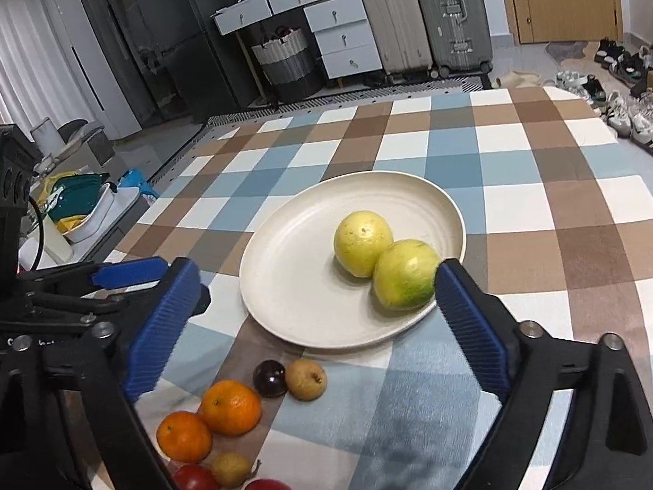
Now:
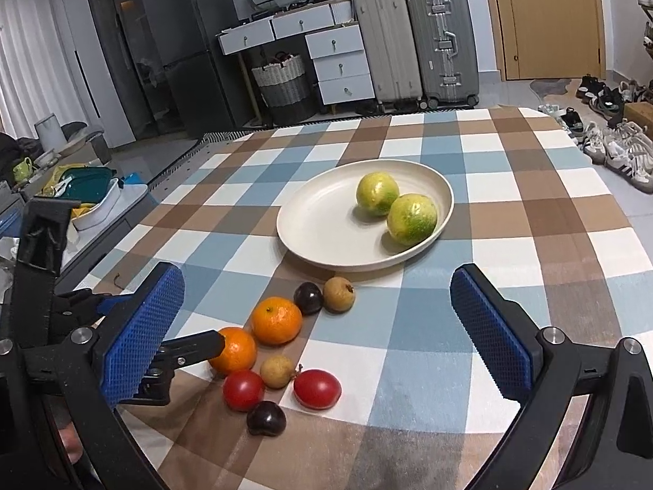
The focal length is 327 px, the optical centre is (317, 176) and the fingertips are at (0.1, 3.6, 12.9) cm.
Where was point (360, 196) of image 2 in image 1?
[339, 246]
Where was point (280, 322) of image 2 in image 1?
[231, 416]
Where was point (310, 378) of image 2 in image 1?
[260, 489]
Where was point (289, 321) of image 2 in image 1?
[243, 414]
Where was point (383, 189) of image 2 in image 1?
[368, 239]
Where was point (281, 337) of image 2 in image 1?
[233, 430]
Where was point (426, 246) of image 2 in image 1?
[423, 315]
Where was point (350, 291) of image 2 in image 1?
[317, 381]
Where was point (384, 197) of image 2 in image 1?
[370, 249]
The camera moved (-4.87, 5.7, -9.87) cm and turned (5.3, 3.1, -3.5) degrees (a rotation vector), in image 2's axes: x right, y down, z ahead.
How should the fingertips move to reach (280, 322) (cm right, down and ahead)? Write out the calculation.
In image 1: (231, 416)
Lens distortion: too large to triangulate
Estimated depth ≈ 25.9 cm
Right of the camera ≈ -3.1 cm
Down from the camera ≈ 12.5 cm
From the fingertips = (right, down, depth) - fingertips = (-3.1, 12.5, 25.9) - (0.1, 3.6, 12.9) = (-3.2, 8.9, 13.0) cm
Would the fingertips close on that exact spot? no
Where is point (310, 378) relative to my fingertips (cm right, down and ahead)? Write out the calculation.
In image 1: (260, 489)
Lens distortion: too large to triangulate
Estimated depth ≈ 20.5 cm
Right of the camera ≈ -0.5 cm
Down from the camera ≈ 14.7 cm
From the fingertips = (right, down, depth) - fingertips = (-0.5, 14.7, 20.5) - (0.1, 3.6, 12.9) = (-0.6, 11.1, 7.6) cm
Would the fingertips close on that exact spot? no
